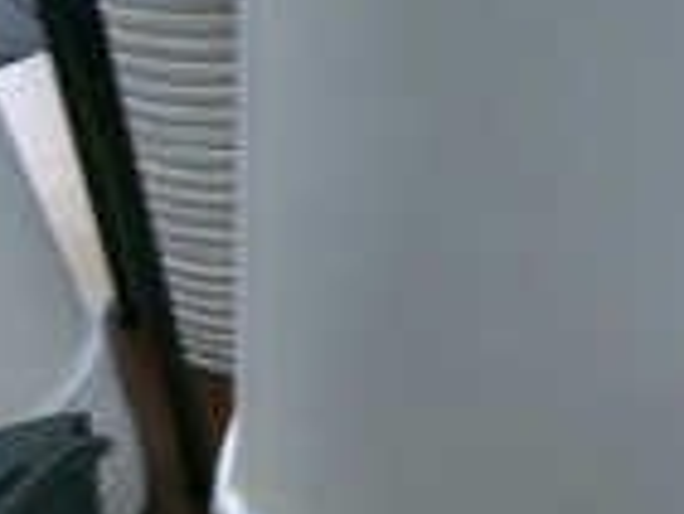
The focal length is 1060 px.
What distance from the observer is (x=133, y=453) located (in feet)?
0.764

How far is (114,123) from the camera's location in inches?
7.87

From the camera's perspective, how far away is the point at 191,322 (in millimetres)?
273

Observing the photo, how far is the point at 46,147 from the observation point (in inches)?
17.30

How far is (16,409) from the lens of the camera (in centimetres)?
20.0

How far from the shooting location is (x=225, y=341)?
0.894ft

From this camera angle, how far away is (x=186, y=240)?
260 millimetres

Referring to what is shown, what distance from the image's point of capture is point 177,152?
9.84 inches

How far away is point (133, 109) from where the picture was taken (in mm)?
250
